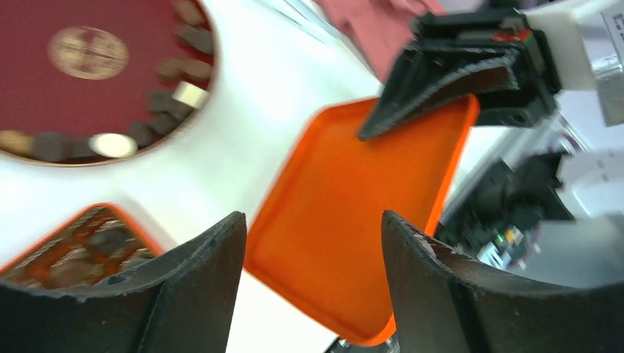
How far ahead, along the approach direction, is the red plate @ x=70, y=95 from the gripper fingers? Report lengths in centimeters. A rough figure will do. Looks like 22 centimeters.
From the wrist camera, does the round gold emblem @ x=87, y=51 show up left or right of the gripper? Left, judging by the image.
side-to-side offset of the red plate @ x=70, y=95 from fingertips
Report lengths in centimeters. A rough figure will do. Should be 28 centimeters to the left.
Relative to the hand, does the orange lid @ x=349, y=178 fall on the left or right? My answer: right.
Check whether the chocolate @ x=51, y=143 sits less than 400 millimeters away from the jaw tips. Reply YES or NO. YES
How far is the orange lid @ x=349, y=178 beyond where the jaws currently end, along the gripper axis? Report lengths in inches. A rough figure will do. Still 3 inches.
